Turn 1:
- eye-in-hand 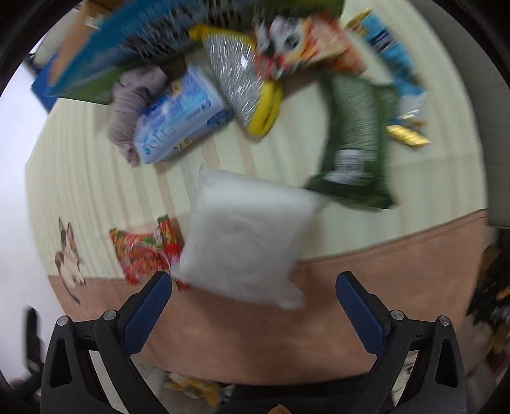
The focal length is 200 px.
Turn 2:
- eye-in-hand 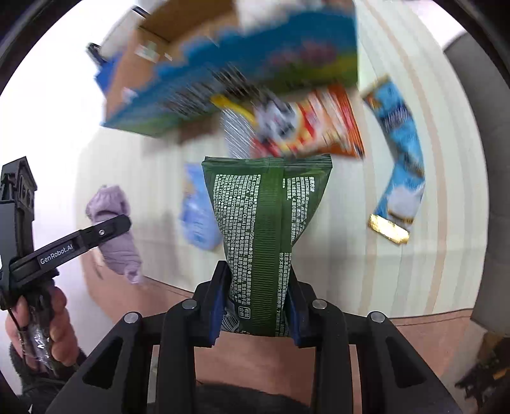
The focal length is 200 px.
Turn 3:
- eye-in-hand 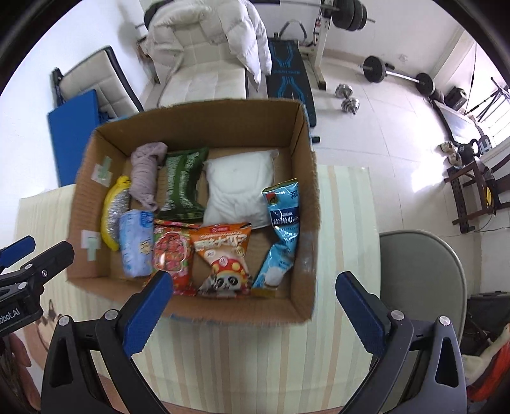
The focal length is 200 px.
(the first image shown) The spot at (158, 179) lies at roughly 20.5 cm from the camera.
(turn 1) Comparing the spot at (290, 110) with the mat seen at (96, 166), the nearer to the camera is the spot at (290, 110).
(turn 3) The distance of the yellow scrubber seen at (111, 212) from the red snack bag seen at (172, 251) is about 12.2 cm.
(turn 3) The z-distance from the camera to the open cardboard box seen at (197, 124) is 24.8 cm.
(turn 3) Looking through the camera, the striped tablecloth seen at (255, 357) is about 24.1 cm away.
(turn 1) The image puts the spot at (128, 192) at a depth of 21.8 cm.
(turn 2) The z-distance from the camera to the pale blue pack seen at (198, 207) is 23.9 cm.
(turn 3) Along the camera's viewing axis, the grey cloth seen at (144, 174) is 25.8 cm out.
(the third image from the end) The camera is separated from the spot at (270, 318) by 21.9 cm.
